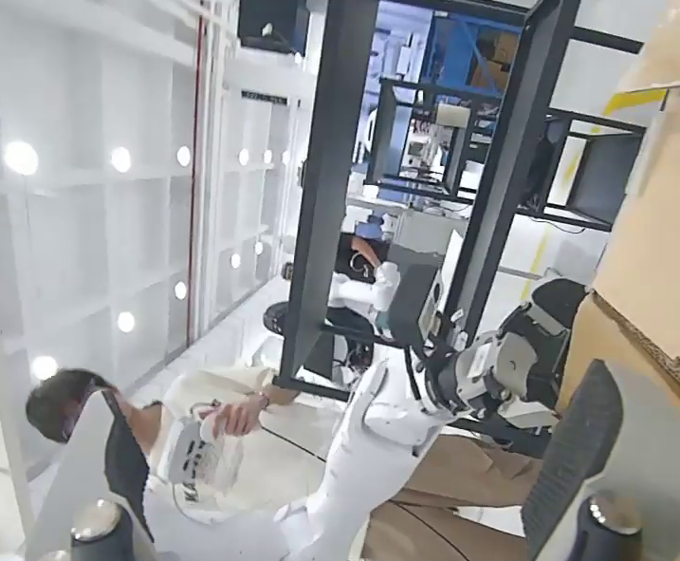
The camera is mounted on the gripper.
Prompt: Could you check which is nearer to the camera, the spot at pixel <243, 420> or the spot at pixel <546, 74>? Reply in plain English.
Response: Of the spot at pixel <243, 420> and the spot at pixel <546, 74>, the shallower in depth is the spot at pixel <546, 74>.

Prompt: Please identify which of the spot at pixel <678, 508> and the spot at pixel <589, 335> is nearest the camera. Reply in plain English.
Response: The nearer to the camera, of the spot at pixel <678, 508> and the spot at pixel <589, 335>, is the spot at pixel <678, 508>.

Prompt: in the picture how much farther away the spot at pixel <622, 3> is than the spot at pixel <357, 46>
Report lengths in centimeters. Reply in plain English.
Response: Relative to the camera, the spot at pixel <622, 3> is deeper than the spot at pixel <357, 46> by 111.9 cm.

